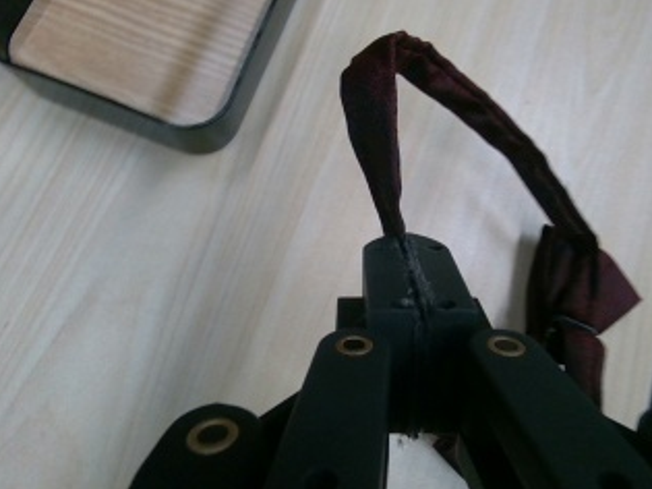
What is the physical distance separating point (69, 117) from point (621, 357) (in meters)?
0.277

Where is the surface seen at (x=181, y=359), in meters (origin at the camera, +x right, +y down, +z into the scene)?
(-0.059, 0.047, 0.190)

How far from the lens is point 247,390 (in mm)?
191

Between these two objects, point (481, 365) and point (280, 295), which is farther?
point (280, 295)

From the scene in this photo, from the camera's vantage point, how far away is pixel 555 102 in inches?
8.86

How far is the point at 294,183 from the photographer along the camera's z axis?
20.6 cm

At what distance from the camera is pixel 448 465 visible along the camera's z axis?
19.2 centimetres

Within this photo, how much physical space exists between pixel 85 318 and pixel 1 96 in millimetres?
102

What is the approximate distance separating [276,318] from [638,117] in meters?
0.217

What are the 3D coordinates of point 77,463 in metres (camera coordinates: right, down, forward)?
(-0.096, 0.085, 0.181)

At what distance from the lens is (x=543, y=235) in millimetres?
200

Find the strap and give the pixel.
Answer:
(394, 193)

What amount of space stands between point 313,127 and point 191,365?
0.118 m

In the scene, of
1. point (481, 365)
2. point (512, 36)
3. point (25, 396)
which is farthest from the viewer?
point (512, 36)

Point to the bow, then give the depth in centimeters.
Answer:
(576, 297), 18.1 centimeters

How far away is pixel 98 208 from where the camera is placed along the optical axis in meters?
0.197

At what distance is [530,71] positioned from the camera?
227 millimetres

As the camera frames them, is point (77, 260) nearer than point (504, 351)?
No

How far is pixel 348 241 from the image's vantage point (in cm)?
20.4
